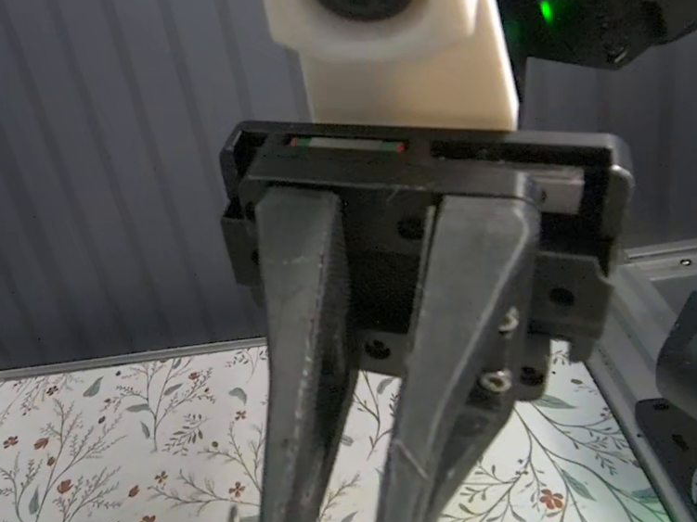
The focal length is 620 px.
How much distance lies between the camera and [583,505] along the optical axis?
0.494 m

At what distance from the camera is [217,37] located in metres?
0.604

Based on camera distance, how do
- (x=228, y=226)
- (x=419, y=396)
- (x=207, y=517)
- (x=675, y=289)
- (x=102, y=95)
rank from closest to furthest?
(x=419, y=396) → (x=228, y=226) → (x=207, y=517) → (x=102, y=95) → (x=675, y=289)

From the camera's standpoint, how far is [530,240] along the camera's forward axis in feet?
0.473

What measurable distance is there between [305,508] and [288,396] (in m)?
0.024

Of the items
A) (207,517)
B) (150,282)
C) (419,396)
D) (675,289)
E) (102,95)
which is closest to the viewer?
(419,396)

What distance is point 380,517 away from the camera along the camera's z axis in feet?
0.408

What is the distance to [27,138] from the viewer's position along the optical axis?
643 mm

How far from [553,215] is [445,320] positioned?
0.052 meters

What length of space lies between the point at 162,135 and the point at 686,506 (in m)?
0.530

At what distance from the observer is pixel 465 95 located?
0.541 feet

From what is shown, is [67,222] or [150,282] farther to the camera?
[150,282]

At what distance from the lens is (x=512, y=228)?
0.144 meters

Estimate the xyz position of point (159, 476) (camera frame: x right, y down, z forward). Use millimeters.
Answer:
(-174, 182, 557)

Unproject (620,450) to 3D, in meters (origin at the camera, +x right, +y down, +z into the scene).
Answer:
(0.194, 0.129, 0.528)

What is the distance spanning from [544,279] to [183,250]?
592 millimetres

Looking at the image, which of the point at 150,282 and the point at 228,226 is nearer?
the point at 228,226

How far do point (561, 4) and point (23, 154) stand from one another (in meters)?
0.615

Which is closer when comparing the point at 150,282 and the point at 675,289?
the point at 675,289

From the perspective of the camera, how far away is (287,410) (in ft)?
0.446

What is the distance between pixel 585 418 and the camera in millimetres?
557

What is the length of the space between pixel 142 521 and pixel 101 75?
0.409 metres

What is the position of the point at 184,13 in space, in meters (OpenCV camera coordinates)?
(-0.164, -0.231, 0.590)
